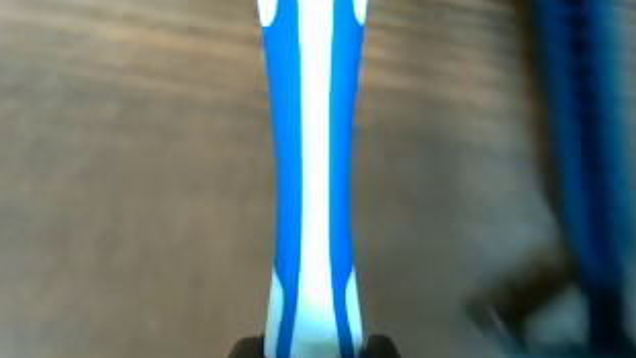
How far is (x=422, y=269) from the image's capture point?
14.4 centimetres

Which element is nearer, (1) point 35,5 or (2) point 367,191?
(1) point 35,5

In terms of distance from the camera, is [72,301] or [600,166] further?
[72,301]

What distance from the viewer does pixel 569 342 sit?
0.515 feet

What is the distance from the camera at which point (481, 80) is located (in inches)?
4.80

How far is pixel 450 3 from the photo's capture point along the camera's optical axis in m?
0.114

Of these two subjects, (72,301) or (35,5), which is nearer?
(35,5)

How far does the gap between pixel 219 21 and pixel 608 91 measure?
69mm

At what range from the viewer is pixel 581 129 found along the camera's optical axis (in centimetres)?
11.9

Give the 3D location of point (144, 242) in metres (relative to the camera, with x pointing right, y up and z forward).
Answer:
(-0.035, -0.013, 0.137)

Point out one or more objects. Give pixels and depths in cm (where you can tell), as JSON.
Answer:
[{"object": "toothbrush", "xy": [315, 72]}, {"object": "razor", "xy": [575, 115], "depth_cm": 11.8}]

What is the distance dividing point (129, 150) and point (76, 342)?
0.052 m

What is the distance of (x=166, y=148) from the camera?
12.6 cm

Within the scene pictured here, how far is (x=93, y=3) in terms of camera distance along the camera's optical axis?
111 mm

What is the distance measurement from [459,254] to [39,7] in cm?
9.5

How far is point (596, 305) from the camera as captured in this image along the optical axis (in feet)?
0.496

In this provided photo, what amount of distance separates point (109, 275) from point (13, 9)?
0.058 meters

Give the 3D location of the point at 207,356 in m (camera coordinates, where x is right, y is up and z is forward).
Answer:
(-0.025, -0.040, 0.154)
